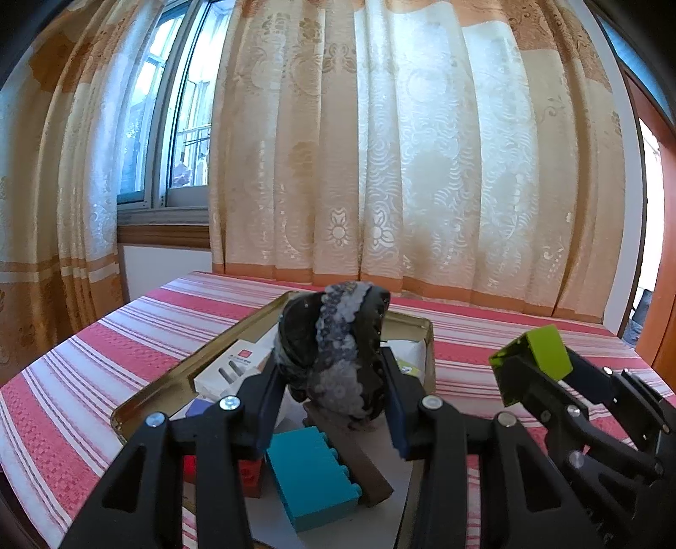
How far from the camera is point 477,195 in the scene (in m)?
0.410

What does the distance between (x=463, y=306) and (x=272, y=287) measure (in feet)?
1.326

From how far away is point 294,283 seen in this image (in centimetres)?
53.9

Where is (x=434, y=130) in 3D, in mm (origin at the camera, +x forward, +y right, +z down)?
(403, 202, -308)

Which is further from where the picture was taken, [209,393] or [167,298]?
[167,298]

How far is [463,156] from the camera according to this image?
0.386 metres

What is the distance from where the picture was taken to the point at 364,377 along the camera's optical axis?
89 mm

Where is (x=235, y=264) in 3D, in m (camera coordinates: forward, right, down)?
(0.555, -0.216, -0.056)

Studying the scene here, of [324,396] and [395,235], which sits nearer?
[324,396]

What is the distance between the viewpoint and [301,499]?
4.03 inches

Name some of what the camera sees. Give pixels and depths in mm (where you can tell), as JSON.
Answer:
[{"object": "grey-framed window", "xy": [177, 126]}, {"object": "table", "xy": [507, 338]}, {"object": "brown wooden sill", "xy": [162, 236], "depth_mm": 612}]

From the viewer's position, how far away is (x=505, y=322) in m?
0.431

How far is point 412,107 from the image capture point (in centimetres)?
41.3

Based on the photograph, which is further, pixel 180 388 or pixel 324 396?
pixel 180 388

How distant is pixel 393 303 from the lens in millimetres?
487

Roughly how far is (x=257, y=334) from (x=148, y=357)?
0.473ft

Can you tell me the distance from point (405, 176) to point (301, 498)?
0.525 m

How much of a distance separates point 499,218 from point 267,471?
0.556m
